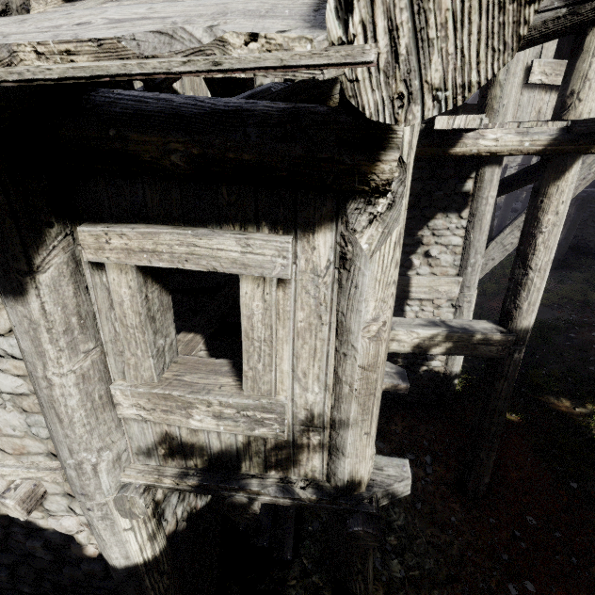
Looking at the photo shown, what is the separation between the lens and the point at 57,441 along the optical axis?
2349mm

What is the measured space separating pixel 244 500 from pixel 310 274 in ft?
6.61

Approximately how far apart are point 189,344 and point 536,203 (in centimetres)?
495

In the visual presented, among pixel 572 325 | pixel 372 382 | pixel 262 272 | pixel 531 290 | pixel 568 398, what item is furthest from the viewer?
pixel 572 325

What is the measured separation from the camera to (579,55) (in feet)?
10.5

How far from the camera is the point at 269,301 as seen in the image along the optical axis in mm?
1938

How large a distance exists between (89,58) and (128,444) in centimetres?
281

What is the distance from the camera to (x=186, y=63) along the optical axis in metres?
0.91

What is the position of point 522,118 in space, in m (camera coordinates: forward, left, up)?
(5.29, -3.94, 3.15)

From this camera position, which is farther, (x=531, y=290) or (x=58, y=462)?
(x=531, y=290)

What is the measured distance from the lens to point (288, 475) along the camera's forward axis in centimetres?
261

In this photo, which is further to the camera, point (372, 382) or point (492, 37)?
point (372, 382)

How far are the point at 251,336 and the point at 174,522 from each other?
10.4ft

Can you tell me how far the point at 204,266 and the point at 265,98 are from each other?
267 centimetres

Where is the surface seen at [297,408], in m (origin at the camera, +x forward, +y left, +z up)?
(2.30, 0.00, -0.84)

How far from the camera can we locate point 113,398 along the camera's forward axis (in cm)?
236

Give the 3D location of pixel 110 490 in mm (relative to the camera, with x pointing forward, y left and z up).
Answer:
(2627, 1630, -1678)

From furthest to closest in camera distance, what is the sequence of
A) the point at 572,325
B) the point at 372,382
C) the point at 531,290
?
the point at 572,325
the point at 531,290
the point at 372,382

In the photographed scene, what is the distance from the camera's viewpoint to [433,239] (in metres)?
6.20

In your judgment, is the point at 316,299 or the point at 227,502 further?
the point at 227,502

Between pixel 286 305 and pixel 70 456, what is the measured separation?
2.17 metres

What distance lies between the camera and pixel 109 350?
231 centimetres

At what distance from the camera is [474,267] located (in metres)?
6.24
